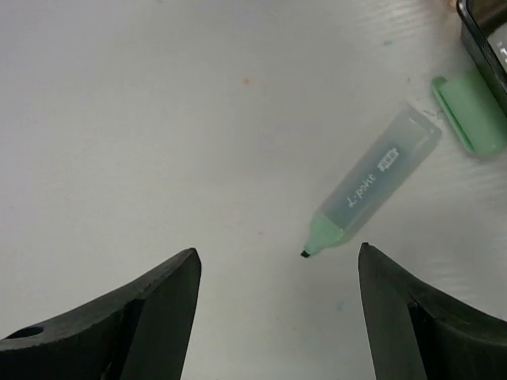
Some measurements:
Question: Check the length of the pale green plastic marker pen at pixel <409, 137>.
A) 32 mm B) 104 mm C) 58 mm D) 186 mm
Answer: B

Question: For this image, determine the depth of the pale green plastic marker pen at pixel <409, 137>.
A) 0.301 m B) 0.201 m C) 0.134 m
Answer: B

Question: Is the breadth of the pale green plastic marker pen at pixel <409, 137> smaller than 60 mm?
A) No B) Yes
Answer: B

